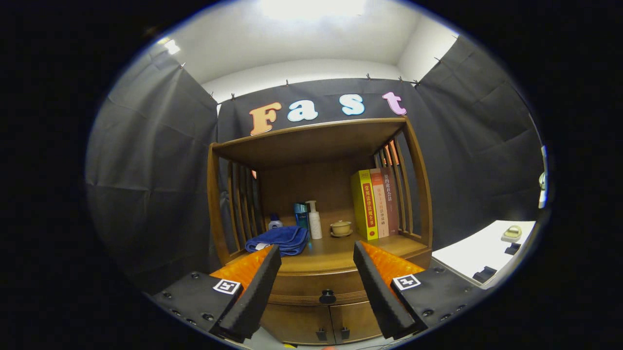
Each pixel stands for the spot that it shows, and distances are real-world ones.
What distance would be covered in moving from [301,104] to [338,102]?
29.8 centimetres

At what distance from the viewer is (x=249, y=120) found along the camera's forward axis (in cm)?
114.4

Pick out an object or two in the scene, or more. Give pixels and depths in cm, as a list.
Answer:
- shut drawer (317, 287): 30.6 cm

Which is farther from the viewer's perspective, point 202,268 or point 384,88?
point 384,88

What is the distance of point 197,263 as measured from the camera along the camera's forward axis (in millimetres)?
584

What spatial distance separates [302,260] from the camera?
397mm

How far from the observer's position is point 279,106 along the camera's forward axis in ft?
3.748

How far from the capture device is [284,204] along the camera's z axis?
2.371ft

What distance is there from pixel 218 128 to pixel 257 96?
1.562 feet

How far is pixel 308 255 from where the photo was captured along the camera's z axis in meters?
0.429

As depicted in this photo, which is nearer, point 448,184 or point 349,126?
point 349,126

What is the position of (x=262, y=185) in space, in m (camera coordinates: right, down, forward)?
(-0.260, 0.025, 0.745)

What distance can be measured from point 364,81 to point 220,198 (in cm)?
165.3

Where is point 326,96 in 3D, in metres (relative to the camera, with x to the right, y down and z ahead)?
(0.088, -0.800, 1.133)

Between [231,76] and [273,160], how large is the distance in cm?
186.6

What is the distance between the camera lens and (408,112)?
3.456ft

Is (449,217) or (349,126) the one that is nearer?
(349,126)

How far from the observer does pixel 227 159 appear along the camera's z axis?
1.630ft
